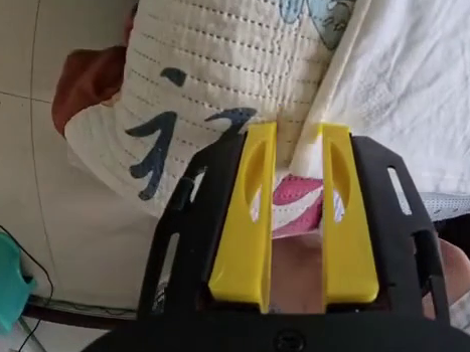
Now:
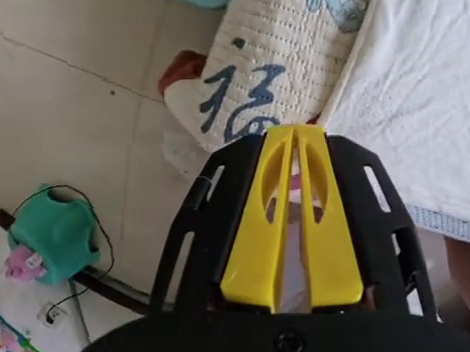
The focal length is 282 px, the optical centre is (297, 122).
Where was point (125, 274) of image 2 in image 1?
[69, 293]
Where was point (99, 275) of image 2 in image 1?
[44, 302]
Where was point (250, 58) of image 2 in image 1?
[199, 99]
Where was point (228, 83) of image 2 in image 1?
[171, 136]
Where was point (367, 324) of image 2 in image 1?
on the gripper
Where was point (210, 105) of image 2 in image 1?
[149, 166]
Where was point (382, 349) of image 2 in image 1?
on the gripper
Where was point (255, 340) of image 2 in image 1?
on the gripper
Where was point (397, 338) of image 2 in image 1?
on the gripper
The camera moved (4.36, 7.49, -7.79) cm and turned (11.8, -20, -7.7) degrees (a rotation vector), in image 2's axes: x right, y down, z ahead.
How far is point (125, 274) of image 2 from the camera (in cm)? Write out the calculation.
In image 1: (69, 293)
Lens distortion: too large to triangulate
Estimated depth ~ 93.7 cm
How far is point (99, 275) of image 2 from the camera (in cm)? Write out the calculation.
In image 1: (44, 302)
Lens distortion: too large to triangulate
Estimated depth ~ 92.4 cm
